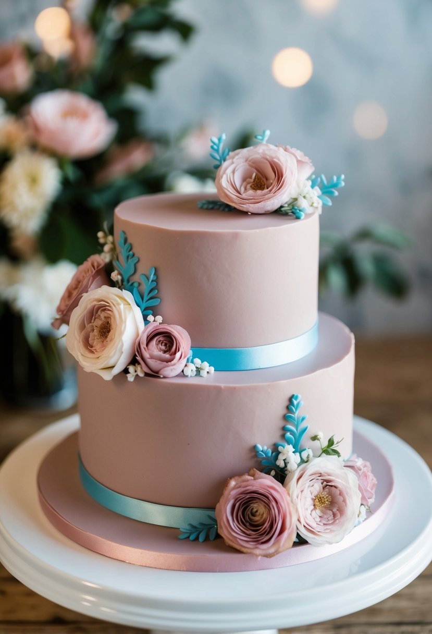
- the round cake board located at (167, 540) measured length (millimetres): 240
- lens-to-dusty rose cake located at (220, 362) distance (millimetres): 782
- estimated width of the blue satin ribbon located at (141, 506) (millimetres): 14
